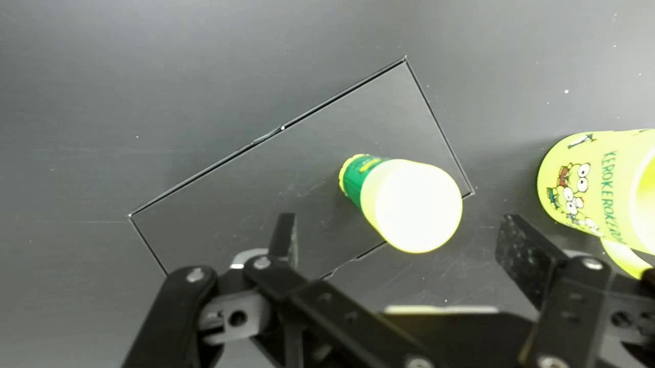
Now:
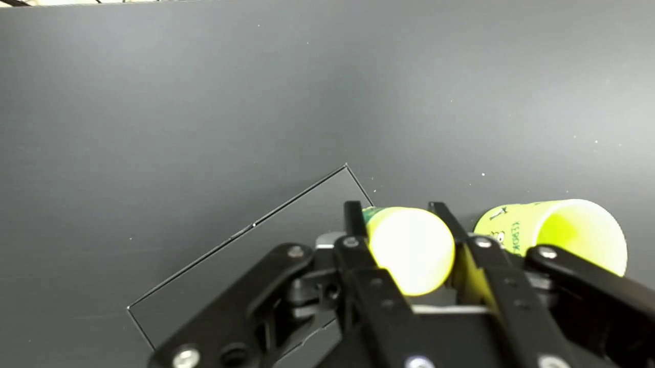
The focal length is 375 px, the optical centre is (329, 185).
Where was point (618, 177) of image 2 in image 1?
out of view
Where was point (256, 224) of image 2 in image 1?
[285, 127]
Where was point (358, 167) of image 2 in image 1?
[412, 69]
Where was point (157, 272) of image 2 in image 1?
[166, 177]
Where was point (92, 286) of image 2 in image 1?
[93, 187]
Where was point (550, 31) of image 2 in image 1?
out of view
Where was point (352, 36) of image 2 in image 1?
out of view
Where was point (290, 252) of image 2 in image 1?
on the gripper
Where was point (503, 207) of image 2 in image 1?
[588, 134]
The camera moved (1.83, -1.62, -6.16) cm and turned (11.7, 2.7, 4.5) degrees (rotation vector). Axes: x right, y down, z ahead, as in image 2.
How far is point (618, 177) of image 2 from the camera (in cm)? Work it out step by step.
Match in image 1: out of view, so can't triangulate
Depth by eye: about 42.6 cm
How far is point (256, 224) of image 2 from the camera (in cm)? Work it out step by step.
Match in image 1: (285, 127)
Lens distortion: small
Corrected for the turn = (285, 127) rotated by (-11.7, -2.7, -4.5) degrees = (266, 208)
Disparity in y = 208 - 224 = -16 px
Pixels from centre = 208 - 185 = 23 px
Depth = (focal length * move down - pixels from centre * move ahead) / disparity = (375 * (-1.62) - 23 * (-6.16)) / (-16) = (-607.5 - (-141.68)) / (-16) = -465.82 / (-16) = 29.1 cm
